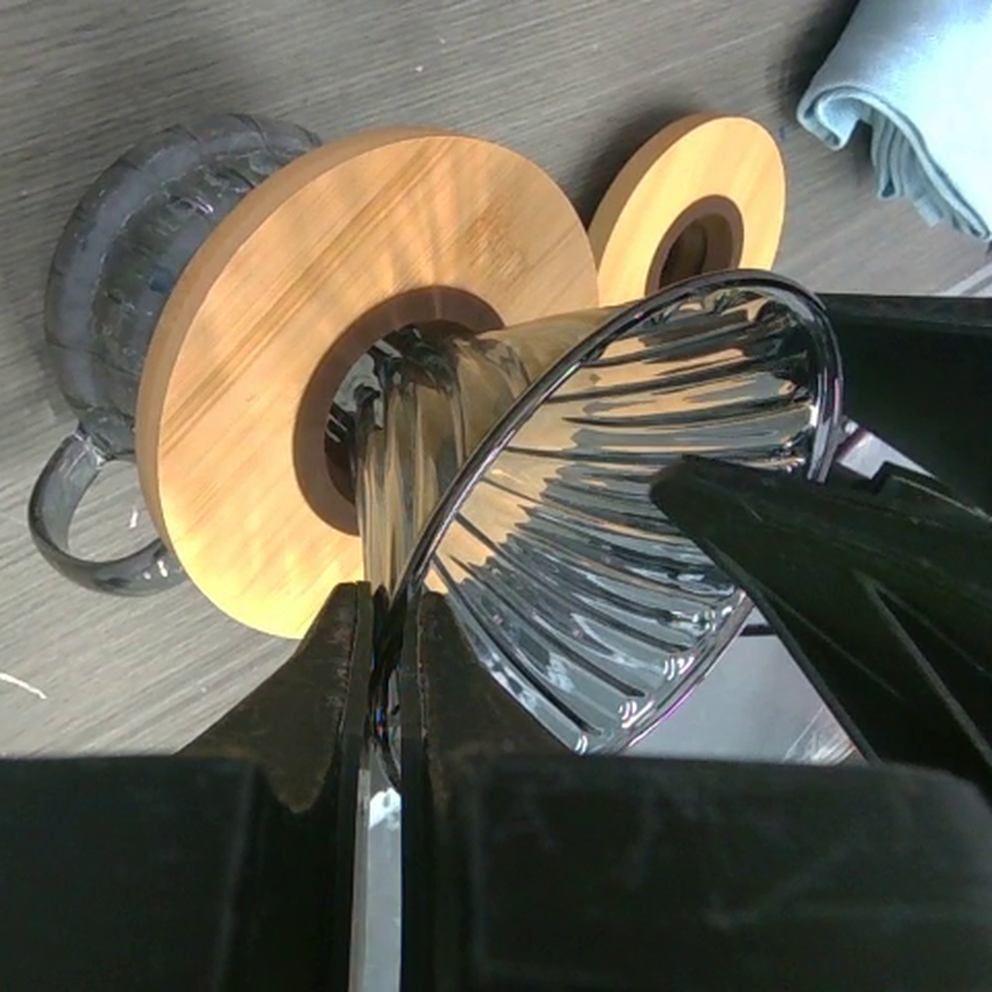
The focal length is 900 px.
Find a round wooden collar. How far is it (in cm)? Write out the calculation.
Pixel: (408, 228)
Endpoints: (167, 540), (507, 150)
Apparent span = sqrt((507 - 167)**2 + (540 - 150)**2) = 517 px
True span ~ 10.5 cm
Depth = focal length * true span / apparent span = 900 * 10.5 / 517 = 18.3 cm
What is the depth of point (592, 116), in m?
0.335
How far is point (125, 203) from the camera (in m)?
0.217
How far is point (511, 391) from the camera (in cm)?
13.6
